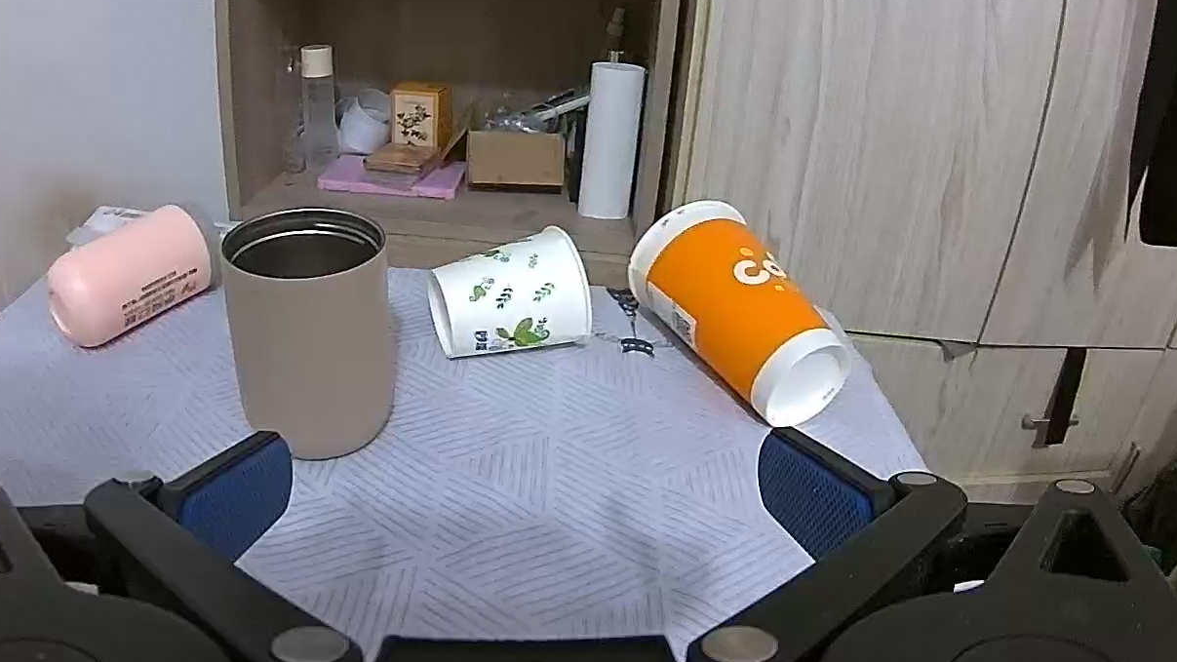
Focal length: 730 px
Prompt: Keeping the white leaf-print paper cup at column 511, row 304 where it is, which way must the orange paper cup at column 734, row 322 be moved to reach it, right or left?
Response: Left

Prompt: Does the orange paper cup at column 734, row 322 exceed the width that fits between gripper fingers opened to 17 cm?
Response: No

